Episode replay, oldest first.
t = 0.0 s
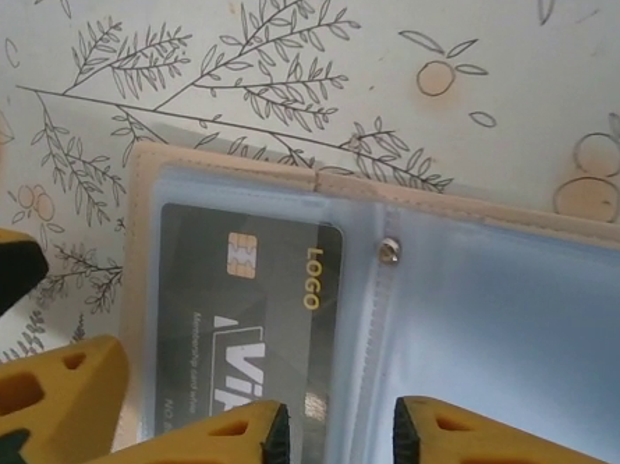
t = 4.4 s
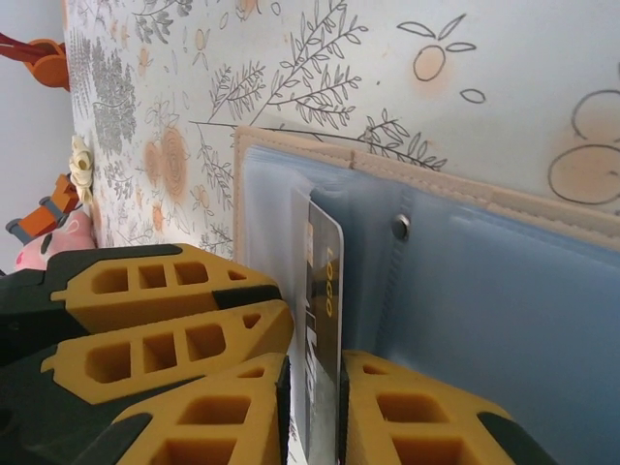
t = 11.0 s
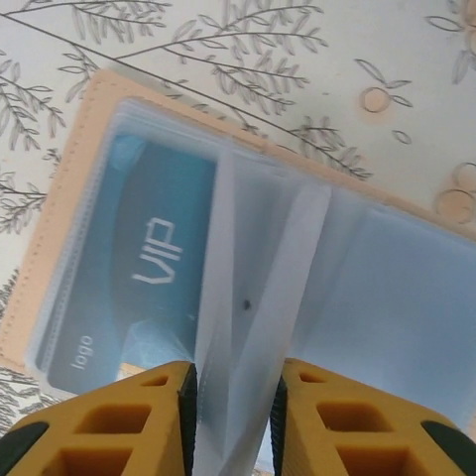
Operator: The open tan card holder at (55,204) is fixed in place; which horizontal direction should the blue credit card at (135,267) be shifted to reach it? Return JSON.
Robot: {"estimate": "left"}
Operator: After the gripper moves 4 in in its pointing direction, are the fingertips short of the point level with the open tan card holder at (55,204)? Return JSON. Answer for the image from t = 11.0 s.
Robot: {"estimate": false}
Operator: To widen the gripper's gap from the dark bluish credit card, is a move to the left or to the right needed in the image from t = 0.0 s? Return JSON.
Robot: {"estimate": "right"}
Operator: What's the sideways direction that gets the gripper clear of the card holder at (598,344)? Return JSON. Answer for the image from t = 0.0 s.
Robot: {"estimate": "left"}
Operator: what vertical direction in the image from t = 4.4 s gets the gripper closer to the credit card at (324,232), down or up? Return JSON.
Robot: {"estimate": "up"}
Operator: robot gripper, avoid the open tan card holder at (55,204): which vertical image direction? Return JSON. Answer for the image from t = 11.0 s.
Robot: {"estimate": "down"}
